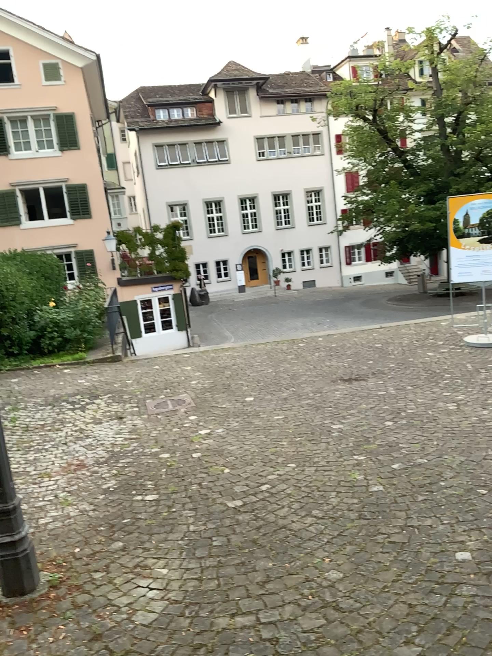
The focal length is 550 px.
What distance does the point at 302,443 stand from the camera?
15.8 ft

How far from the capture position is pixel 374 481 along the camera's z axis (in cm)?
382

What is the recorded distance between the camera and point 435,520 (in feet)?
10.4

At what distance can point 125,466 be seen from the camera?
4715 millimetres

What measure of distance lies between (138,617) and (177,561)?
0.49m

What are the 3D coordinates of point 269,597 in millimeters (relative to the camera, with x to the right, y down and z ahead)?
(107, 1308, 2643)

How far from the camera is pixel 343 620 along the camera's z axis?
2.42 meters

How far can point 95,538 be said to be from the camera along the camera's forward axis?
343 centimetres

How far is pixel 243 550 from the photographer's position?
309 cm

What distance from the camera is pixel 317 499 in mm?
3652

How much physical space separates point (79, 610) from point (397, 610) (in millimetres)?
1513

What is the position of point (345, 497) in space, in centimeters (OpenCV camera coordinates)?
(66, 114, 364)

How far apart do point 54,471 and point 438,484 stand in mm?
3181

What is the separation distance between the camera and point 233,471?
4.32m

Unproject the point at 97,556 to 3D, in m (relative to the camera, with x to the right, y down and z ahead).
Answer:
(-0.87, 1.34, 3.19)
